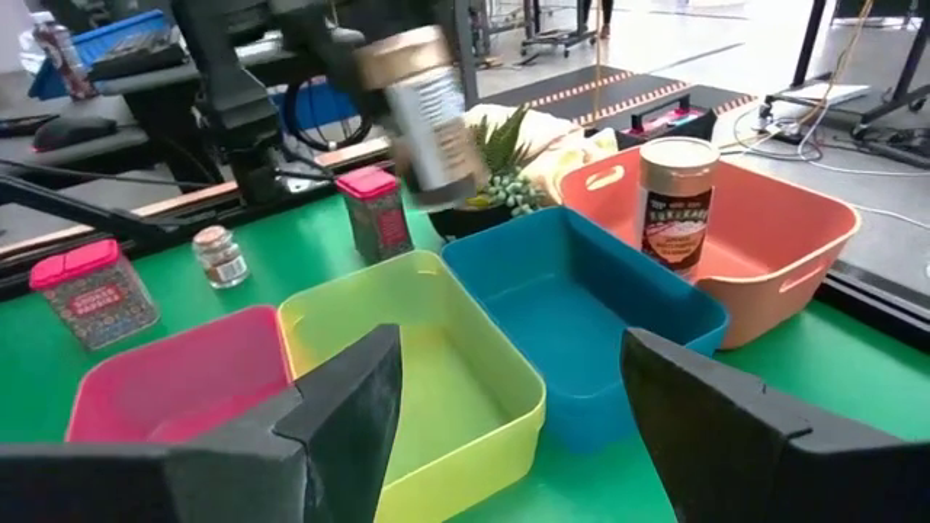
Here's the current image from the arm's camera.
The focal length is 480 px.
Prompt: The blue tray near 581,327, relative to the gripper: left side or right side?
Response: right

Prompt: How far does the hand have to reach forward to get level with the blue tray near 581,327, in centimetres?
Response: around 24.9 centimetres

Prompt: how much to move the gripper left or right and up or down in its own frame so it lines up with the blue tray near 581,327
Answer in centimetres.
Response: right 7.7 centimetres, then down 12.9 centimetres

